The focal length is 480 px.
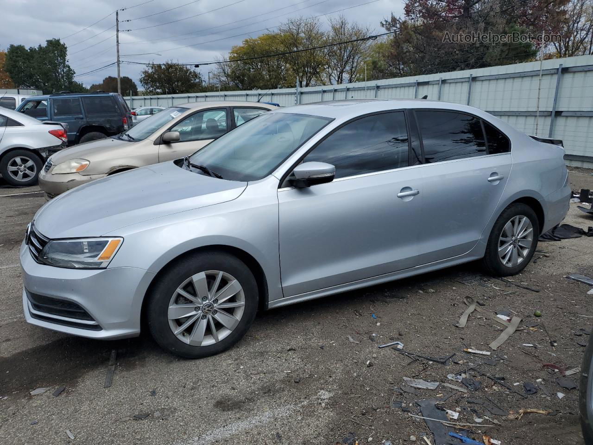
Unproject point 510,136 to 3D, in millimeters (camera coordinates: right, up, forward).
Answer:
(2034, 813, 4602)

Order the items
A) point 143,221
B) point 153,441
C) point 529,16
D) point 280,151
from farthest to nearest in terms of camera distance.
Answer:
point 529,16
point 280,151
point 143,221
point 153,441

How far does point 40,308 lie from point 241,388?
1.41 metres

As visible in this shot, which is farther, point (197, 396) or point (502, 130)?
point (502, 130)

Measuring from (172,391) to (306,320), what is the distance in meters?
1.28

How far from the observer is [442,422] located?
2646 millimetres

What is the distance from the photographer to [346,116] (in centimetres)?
385

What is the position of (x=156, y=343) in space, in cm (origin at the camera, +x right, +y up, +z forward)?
(-100, -87, 347)

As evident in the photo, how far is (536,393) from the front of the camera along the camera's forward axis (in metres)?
2.92

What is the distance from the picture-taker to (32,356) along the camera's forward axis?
335cm

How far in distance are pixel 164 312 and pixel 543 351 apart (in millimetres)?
2617

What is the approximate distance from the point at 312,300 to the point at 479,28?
29642 mm

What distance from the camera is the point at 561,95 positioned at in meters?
12.1

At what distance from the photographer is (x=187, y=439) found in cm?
252

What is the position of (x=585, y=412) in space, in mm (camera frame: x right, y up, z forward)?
(1182, -775, 1976)

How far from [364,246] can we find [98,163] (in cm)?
438

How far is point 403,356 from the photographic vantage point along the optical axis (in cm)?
332

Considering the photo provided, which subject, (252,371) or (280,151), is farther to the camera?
(280,151)

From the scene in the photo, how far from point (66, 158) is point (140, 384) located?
4.74m

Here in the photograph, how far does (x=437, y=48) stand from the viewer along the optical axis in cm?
3156

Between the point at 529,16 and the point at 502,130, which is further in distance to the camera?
the point at 529,16

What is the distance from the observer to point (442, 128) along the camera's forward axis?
425 cm

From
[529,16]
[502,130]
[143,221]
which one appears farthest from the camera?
[529,16]
